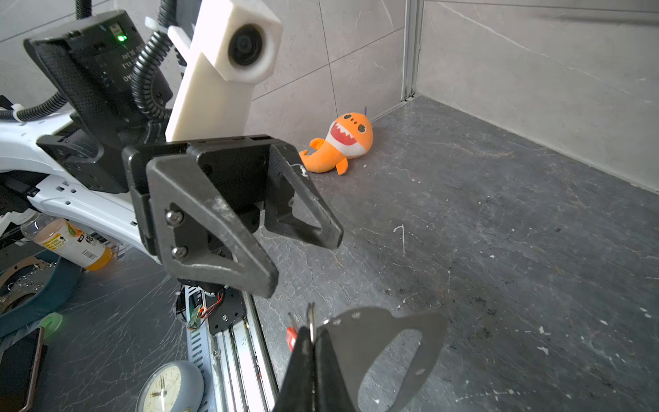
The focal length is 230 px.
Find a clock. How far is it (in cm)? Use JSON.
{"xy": [172, 391], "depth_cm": 34.3}
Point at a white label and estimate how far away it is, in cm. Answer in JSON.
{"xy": [72, 243], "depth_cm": 55.0}
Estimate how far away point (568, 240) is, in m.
0.386
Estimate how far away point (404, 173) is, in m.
0.567
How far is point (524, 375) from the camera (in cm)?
30.0
